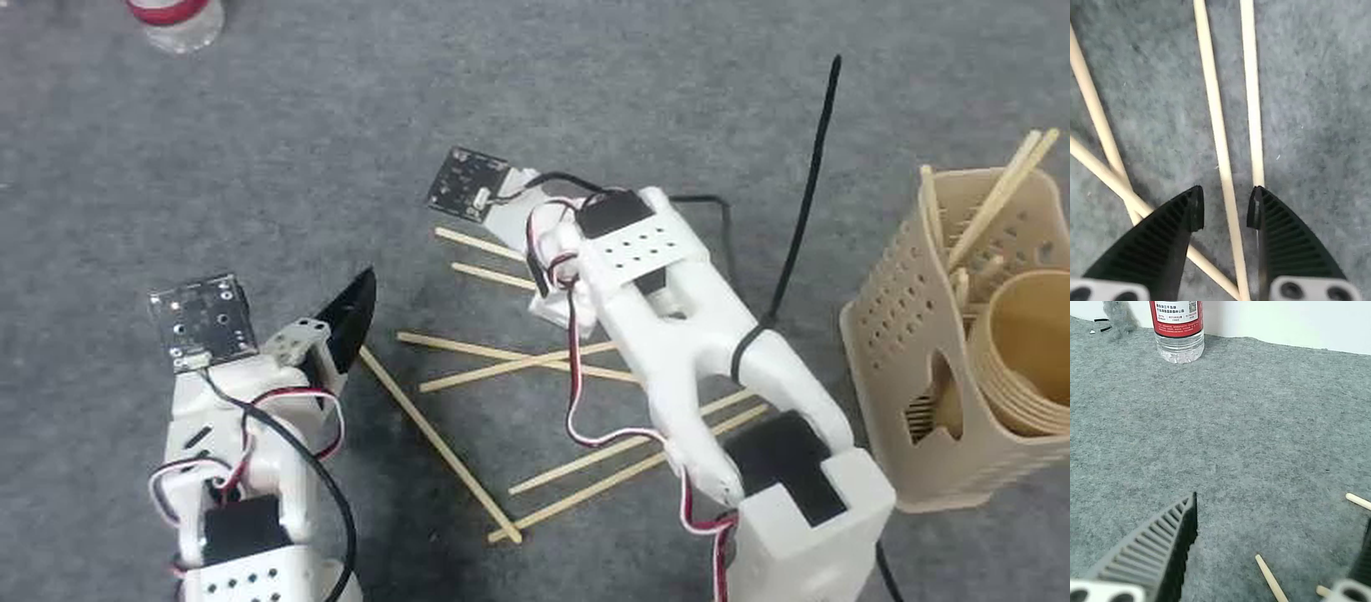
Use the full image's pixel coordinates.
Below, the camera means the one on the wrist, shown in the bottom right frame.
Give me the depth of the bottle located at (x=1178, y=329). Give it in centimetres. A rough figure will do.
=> Around 33 centimetres
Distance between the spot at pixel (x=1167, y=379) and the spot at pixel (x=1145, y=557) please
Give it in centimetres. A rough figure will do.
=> Around 28 centimetres
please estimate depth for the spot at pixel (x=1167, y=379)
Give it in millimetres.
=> Around 339 millimetres
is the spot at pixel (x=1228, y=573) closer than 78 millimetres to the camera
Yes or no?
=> No
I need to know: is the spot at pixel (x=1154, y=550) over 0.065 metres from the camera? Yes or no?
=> Yes
